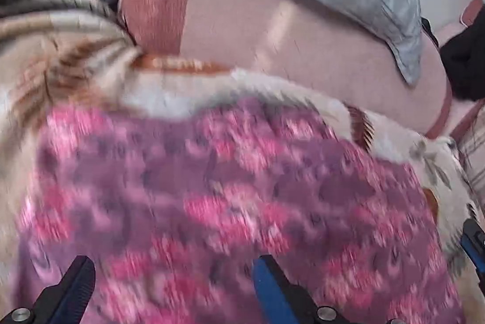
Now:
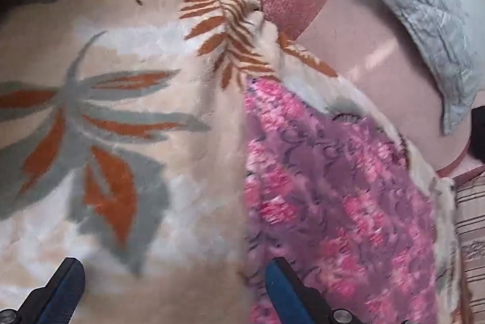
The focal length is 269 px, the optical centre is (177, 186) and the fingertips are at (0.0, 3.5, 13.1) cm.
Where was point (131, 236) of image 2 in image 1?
out of view
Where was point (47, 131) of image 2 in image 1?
out of view
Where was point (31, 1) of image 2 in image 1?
out of view
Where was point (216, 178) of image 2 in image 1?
[0, 211]
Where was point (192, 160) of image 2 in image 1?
out of view
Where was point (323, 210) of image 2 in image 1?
[124, 219]
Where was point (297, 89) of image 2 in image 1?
[143, 103]
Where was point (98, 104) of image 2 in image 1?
out of view
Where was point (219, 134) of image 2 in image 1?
[15, 174]
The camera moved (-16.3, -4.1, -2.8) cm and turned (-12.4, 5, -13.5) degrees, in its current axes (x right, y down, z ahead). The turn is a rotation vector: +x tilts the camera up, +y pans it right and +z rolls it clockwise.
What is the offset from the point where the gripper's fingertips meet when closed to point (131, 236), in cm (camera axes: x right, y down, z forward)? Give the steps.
In image 1: out of view, so can't triangulate
Depth by eye ≈ 13.3 cm
Right of the camera = (x - centre x) · depth / focal length = (131 - 177) · 13.3 / 269 = -2.3 cm
Down from the camera = (y - centre y) · depth / focal length = (236 - 186) · 13.3 / 269 = 2.5 cm
From the fingertips = (right, down, depth) - fingertips = (-2.3, 2.5, 13.3) - (0.0, 3.5, 13.1) = (-2.3, -1.0, 0.2) cm
Between the fingers? maybe
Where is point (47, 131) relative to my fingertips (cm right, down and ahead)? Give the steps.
In image 1: out of view, so can't triangulate
Depth by eye ≈ 13.9 cm
Right of the camera ≈ -7.4 cm
Down from the camera ≈ -3.1 cm
From the fingertips = (right, down, depth) - fingertips = (-7.4, -3.1, 13.9) - (0.0, 3.5, 13.1) = (-7.4, -6.6, 0.8) cm
Between the fingers? no
